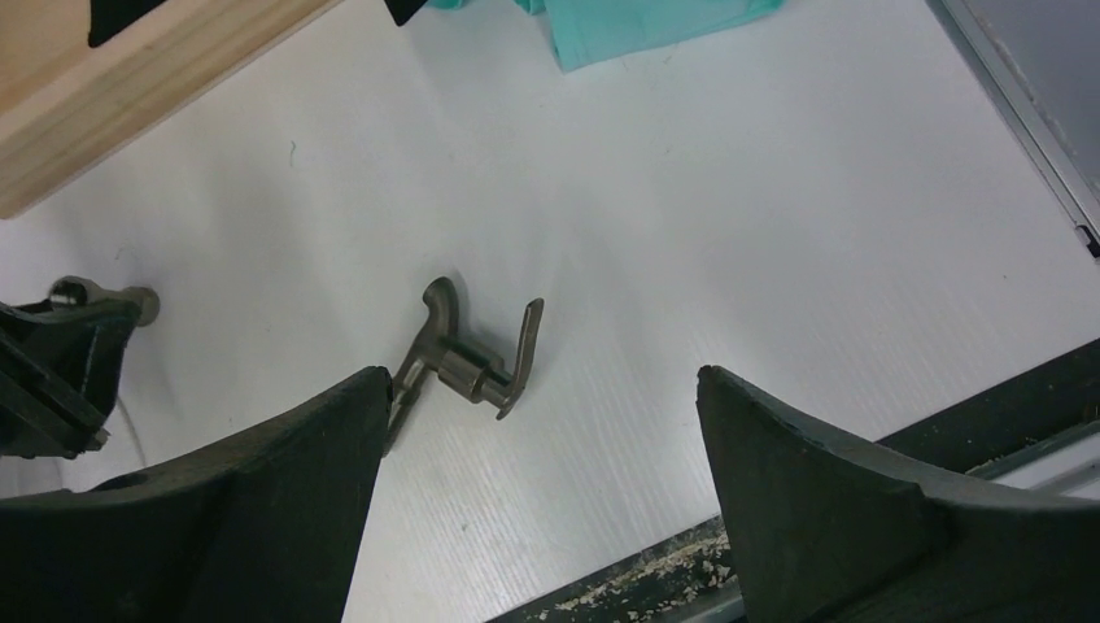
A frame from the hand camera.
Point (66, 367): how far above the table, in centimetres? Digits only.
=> 7.5
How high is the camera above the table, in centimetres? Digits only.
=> 32.0
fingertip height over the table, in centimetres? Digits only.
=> 17.1
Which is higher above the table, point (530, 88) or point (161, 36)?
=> point (161, 36)
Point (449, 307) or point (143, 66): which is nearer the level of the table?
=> point (449, 307)
